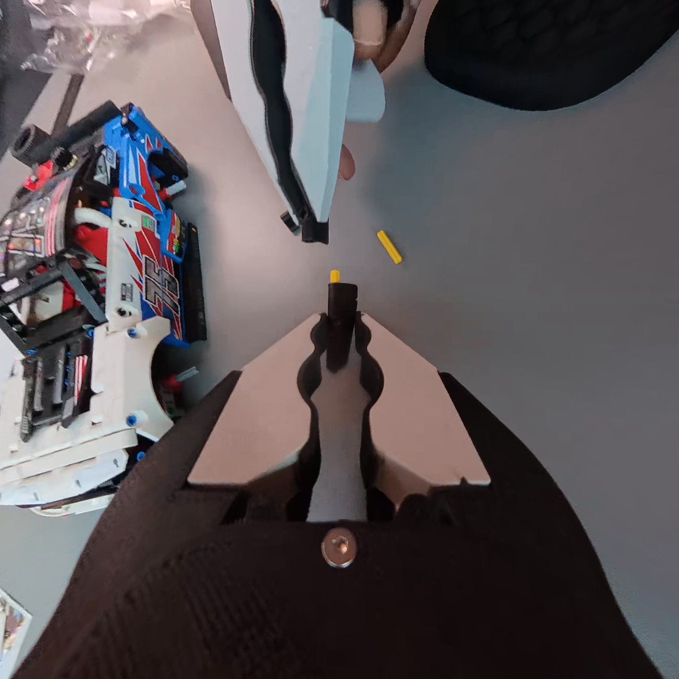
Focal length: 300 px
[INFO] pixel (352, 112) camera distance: 14 centimetres
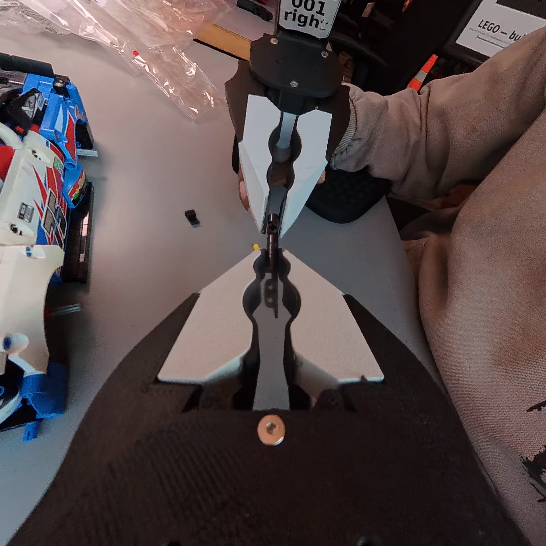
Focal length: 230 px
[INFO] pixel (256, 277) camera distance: 11 centimetres
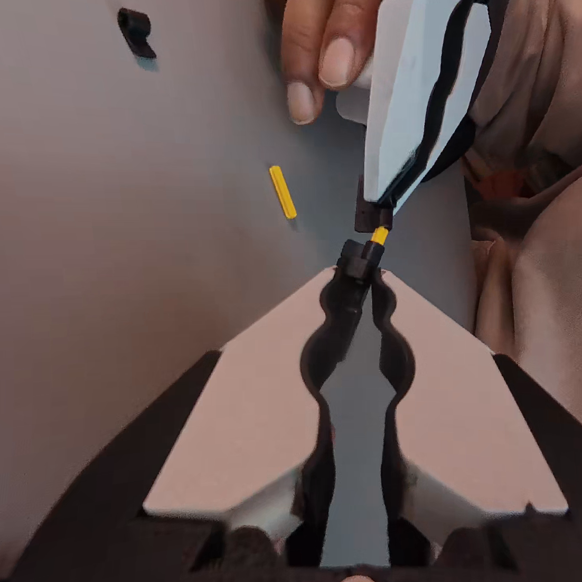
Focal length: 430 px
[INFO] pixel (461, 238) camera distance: 32 centimetres
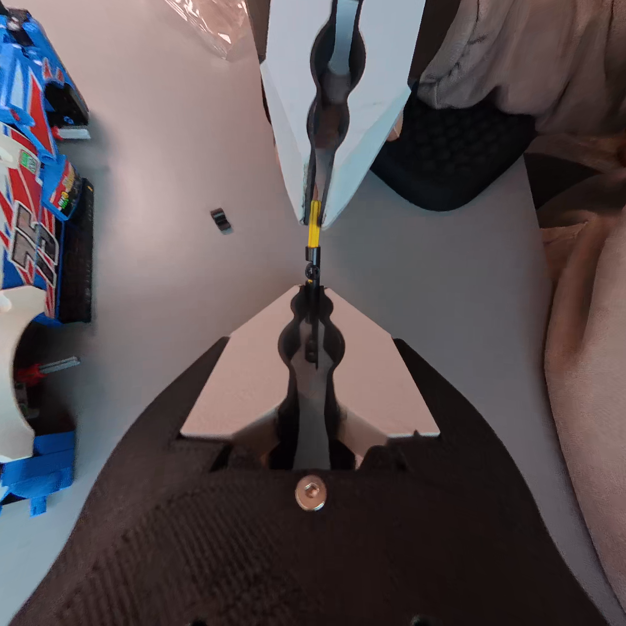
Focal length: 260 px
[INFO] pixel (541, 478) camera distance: 16 centimetres
